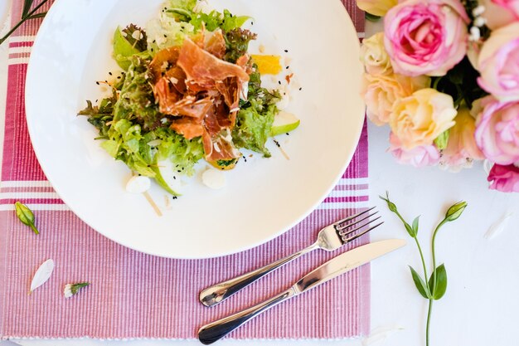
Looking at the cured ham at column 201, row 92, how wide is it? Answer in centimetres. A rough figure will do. 9 cm
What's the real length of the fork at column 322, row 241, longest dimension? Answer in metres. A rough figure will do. 0.20 m
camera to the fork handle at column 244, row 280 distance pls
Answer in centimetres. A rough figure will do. 77 cm
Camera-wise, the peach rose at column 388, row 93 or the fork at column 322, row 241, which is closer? the peach rose
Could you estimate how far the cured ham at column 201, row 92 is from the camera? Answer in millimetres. 720 mm
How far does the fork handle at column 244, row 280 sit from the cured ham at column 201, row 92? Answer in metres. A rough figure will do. 0.19 m
